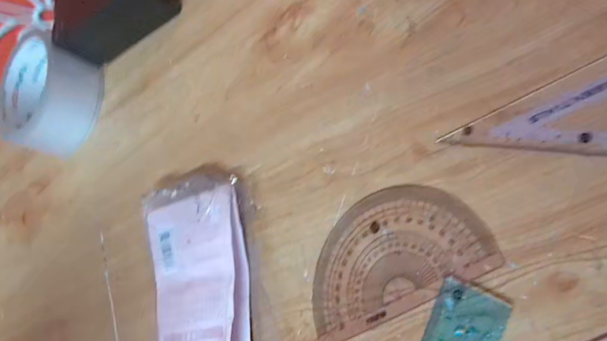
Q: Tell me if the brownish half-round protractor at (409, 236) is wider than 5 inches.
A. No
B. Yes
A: A
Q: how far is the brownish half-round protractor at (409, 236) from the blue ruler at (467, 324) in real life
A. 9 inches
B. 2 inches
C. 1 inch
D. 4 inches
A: B
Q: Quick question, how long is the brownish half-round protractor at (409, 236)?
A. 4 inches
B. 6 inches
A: A
